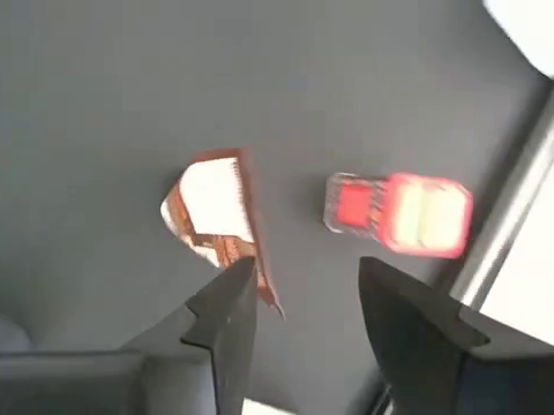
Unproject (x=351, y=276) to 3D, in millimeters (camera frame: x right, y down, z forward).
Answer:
(65, 60, 328)

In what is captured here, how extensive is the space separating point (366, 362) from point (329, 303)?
7.4 cm

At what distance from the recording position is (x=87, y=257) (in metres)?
0.25

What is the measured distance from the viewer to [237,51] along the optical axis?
0.27 metres

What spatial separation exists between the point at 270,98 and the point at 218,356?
24.0 centimetres

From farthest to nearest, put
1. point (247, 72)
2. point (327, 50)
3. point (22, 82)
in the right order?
1. point (327, 50)
2. point (247, 72)
3. point (22, 82)

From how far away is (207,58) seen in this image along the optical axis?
0.26 meters

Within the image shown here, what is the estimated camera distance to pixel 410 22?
1.053ft

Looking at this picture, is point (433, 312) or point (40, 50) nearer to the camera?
point (433, 312)

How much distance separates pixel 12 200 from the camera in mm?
228

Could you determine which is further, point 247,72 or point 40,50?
point 247,72

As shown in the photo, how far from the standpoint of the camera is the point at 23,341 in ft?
0.75

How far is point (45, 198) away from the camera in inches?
9.23

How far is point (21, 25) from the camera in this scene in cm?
22.0

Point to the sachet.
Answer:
(218,225)

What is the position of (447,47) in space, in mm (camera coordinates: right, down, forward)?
(154, -145, 339)

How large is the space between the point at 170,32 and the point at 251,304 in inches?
8.59

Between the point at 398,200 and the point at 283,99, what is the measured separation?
0.387ft
